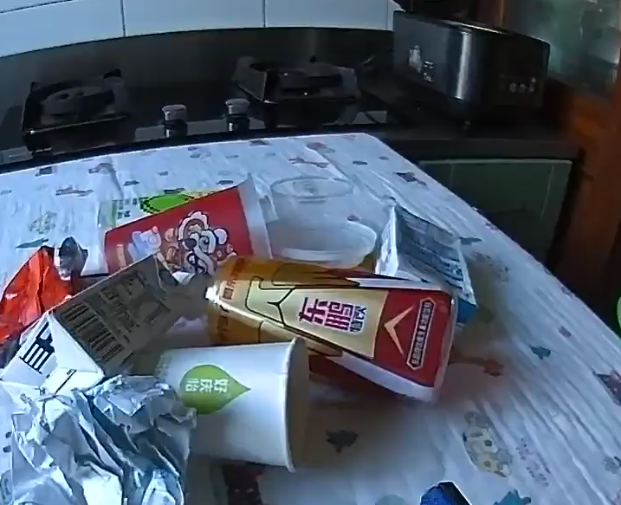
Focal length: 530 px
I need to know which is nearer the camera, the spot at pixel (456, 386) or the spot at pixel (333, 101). the spot at pixel (456, 386)
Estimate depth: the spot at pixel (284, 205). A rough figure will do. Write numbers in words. fifty-five centimetres
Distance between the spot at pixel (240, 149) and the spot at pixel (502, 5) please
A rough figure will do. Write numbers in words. ninety centimetres
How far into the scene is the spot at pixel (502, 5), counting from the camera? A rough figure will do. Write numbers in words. one hundred nineteen centimetres
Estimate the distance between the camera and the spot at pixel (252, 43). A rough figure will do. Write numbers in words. one hundred twenty centimetres
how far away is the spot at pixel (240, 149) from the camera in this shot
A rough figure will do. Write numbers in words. seventy-one centimetres
